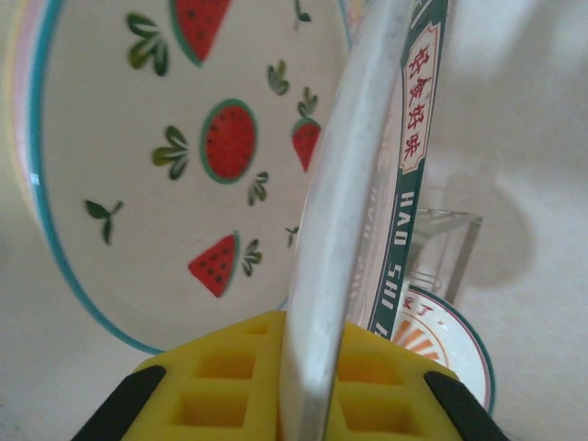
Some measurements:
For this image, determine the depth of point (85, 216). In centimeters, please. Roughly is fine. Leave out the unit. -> 11
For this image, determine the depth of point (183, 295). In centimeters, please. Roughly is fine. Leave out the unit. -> 16
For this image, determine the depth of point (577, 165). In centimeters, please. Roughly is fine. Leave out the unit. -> 45
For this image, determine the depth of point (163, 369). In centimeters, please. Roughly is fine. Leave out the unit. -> 6
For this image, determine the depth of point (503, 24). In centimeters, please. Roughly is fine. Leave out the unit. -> 42
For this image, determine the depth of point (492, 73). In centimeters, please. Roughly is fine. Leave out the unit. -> 45
